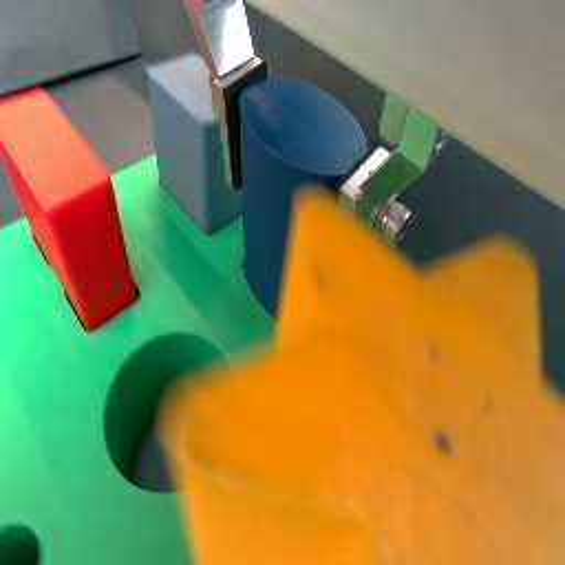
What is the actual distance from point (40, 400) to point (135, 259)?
2.59 inches

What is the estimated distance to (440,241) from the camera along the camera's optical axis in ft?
0.78

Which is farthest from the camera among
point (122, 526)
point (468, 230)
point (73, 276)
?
point (468, 230)

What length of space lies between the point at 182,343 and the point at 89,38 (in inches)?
13.04

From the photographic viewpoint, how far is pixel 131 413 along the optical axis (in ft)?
0.54

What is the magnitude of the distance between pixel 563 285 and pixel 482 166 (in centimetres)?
7.0

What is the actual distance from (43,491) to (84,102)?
1.008ft

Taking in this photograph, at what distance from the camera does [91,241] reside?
0.14m

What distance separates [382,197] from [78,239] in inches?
4.45

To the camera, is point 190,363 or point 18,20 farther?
point 18,20

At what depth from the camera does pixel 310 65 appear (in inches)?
10.34

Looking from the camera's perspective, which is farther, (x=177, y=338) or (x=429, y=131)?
(x=177, y=338)

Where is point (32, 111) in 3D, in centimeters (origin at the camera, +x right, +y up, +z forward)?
(-10.3, 5.4, 14.4)

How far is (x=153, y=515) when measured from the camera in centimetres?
11.9

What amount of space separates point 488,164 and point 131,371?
222mm

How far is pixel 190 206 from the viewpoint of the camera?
0.20 metres

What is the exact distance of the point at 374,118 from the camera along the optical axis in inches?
9.62

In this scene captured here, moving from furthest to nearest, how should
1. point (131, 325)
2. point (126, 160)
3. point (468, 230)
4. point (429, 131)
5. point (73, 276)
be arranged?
point (126, 160)
point (468, 230)
point (131, 325)
point (73, 276)
point (429, 131)

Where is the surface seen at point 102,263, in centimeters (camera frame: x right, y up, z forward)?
(-7.2, 0.6, 14.2)

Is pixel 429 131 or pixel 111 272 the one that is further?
pixel 111 272

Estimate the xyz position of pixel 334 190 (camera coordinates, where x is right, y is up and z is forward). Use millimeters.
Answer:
(19, 22, 111)

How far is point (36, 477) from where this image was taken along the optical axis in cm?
12.0

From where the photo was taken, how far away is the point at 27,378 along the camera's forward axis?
0.452 ft
